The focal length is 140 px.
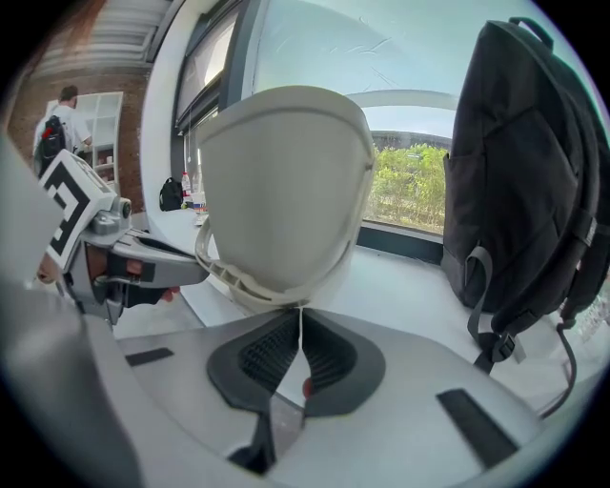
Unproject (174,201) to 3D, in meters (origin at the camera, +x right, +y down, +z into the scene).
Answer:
(-0.986, -0.299, 0.860)

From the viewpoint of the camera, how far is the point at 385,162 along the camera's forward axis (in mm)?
338

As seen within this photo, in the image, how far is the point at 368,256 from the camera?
294 mm

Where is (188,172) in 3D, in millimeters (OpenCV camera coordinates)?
(-940, -558, 915)

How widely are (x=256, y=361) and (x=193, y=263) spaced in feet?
0.348

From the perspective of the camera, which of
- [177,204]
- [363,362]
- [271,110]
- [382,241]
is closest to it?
[363,362]

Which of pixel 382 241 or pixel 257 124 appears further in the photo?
pixel 382 241

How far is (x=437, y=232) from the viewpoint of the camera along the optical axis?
30.4 centimetres

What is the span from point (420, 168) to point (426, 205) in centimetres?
10.1

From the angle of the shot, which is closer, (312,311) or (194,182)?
(312,311)

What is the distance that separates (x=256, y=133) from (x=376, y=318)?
0.219 m

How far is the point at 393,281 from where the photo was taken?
0.215 meters

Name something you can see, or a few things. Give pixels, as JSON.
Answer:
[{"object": "person", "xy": [63, 123]}, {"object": "black backpack", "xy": [528, 181]}]

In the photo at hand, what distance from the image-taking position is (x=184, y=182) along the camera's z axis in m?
0.862

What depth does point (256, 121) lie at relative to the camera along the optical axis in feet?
0.254

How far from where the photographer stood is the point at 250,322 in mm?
76

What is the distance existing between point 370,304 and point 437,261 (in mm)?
222

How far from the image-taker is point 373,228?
1.038 ft
